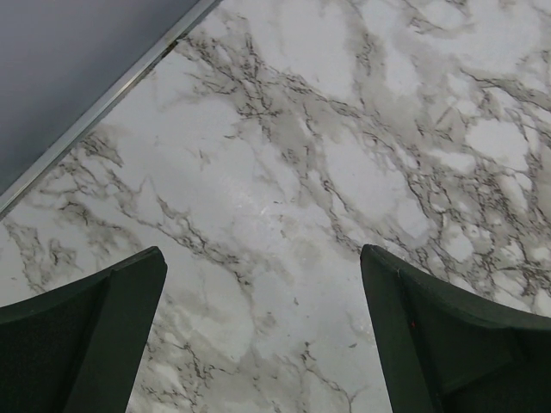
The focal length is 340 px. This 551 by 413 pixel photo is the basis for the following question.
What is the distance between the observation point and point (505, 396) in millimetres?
61

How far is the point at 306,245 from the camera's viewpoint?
26.9 cm

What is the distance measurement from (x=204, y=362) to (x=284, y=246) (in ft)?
0.352

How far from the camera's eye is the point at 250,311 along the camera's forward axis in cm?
26.1

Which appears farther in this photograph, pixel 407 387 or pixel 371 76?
pixel 371 76

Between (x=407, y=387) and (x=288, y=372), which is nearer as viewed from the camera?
(x=407, y=387)

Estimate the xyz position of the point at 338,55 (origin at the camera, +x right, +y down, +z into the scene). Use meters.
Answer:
(0.052, -0.135, 0.292)

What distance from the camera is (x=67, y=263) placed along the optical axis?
26.2 cm

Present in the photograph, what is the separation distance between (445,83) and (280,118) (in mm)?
148

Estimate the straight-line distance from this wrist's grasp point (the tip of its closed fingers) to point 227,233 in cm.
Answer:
12.4

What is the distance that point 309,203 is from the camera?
0.274 metres

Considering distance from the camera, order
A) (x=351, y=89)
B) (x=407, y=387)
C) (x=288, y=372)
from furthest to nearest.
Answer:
(x=351, y=89) → (x=288, y=372) → (x=407, y=387)

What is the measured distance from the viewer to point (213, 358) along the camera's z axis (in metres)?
0.256

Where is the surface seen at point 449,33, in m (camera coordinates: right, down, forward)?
(0.153, -0.159, 0.298)

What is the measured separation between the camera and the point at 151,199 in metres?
0.271

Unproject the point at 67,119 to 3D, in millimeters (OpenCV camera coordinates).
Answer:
(-183, -80, 290)

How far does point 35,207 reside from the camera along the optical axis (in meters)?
0.267

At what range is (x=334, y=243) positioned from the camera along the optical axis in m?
0.270

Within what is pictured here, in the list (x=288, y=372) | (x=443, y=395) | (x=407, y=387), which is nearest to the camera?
(x=443, y=395)

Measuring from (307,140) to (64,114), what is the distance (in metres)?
0.210

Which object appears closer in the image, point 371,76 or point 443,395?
point 443,395

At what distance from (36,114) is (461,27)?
0.371m

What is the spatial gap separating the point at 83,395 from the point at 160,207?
196 millimetres

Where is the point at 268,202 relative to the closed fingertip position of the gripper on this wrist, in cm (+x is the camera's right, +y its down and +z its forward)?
(-0.1, -2.5, 12.4)

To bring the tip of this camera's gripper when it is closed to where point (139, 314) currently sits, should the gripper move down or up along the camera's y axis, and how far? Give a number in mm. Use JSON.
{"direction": "down", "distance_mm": 19}

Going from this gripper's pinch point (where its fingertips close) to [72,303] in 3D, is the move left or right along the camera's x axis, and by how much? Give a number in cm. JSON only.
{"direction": "left", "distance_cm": 4.4}

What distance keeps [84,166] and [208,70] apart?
130mm
